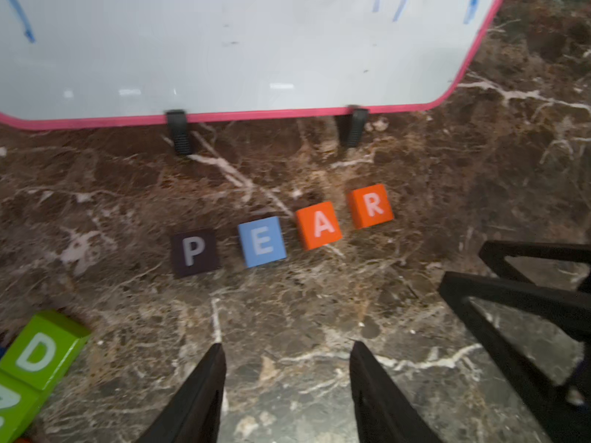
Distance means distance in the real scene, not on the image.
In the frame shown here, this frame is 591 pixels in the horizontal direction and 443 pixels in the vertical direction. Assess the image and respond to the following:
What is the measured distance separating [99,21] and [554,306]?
0.842 ft

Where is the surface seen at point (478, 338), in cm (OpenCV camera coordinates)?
(9.8, 5.9, 13.8)

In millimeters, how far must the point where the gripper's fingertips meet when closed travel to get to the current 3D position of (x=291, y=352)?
101

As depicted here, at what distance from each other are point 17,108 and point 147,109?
0.07m

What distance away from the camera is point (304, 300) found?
0.20 meters

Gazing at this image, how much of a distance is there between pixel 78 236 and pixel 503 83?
44.2 centimetres

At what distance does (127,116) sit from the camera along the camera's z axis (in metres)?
0.16

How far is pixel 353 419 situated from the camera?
0.19 meters

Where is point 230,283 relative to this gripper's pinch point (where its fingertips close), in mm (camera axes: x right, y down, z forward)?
(-45, -5, 89)

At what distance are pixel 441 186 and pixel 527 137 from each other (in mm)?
137

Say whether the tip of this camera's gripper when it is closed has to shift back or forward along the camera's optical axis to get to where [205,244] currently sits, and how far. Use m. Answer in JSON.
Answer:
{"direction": "forward", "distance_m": 0.075}

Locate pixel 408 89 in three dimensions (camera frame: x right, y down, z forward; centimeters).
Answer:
(9.7, -10.7, 21.7)

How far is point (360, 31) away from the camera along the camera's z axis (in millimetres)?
173

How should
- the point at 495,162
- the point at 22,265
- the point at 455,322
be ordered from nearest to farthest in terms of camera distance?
the point at 22,265
the point at 455,322
the point at 495,162

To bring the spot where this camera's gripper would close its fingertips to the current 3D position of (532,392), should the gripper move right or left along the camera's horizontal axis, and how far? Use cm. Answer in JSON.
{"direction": "right", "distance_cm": 11.2}

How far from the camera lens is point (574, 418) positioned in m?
0.11

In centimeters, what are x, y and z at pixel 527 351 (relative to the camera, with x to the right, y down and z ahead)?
(21.0, 11.1, 23.7)

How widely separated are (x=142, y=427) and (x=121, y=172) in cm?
16.2

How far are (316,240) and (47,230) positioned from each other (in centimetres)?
18.7

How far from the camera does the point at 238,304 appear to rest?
0.605 feet

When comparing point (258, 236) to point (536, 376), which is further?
point (258, 236)

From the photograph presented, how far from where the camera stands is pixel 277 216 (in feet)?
0.66

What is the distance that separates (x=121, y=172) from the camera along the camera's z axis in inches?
7.08

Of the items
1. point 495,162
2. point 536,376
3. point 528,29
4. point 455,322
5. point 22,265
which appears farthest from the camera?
point 528,29

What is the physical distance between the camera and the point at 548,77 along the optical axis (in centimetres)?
31.6

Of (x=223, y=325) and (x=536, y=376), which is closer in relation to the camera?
(x=536, y=376)

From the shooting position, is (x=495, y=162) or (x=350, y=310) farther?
(x=495, y=162)
